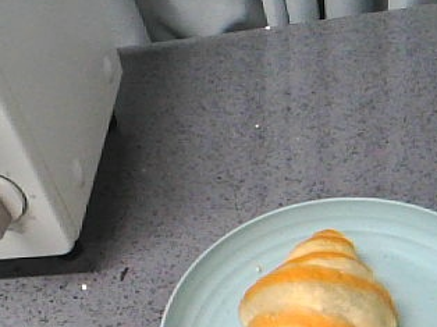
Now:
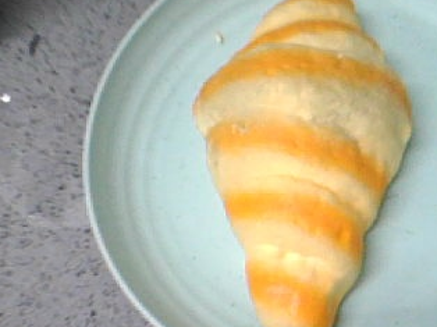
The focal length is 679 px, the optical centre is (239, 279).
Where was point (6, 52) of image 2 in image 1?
[103, 278]
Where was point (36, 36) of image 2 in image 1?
[126, 268]
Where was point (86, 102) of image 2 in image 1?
[160, 310]
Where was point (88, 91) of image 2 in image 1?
[161, 303]
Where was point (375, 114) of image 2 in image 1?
[367, 309]
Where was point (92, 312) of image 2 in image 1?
out of view
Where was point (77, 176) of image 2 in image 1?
out of view
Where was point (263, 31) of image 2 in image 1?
[290, 259]
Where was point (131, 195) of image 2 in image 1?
out of view
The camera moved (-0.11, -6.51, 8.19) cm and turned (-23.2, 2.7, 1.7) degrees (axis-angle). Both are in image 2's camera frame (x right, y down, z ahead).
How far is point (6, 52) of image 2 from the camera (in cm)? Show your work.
In image 1: (103, 278)
Lens distortion: small
Without the rotation = (103, 278) rotated by (23.2, -2.7, -1.7) degrees = (51, -10)
Parallax in y = -10 - 52 = -62 px
Pixels from centre = -10 - 279 = -289 px
Depth = (focal length * move down - pixels from centre * move ahead) / parallax = (679 * (-6.51) - (-289) * 8.19) / (-62) = (-4420.29 - (-2366.91)) / (-62) = -2053.38 / (-62) = 33.1 cm
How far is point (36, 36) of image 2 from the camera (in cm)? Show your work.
In image 1: (126, 268)
Lens distortion: small
Without the rotation = (126, 268) rotated by (23.2, -2.7, -1.7) degrees = (75, -22)
Parallax in y = -22 - 36 = -58 px
Pixels from centre = -22 - 279 = -301 px
Depth = (focal length * move down - pixels from centre * move ahead) / parallax = (679 * (-6.51) - (-301) * 8.19) / (-58) = (-4420.29 - (-2465.19)) / (-58) = -1955.1 / (-58) = 33.7 cm
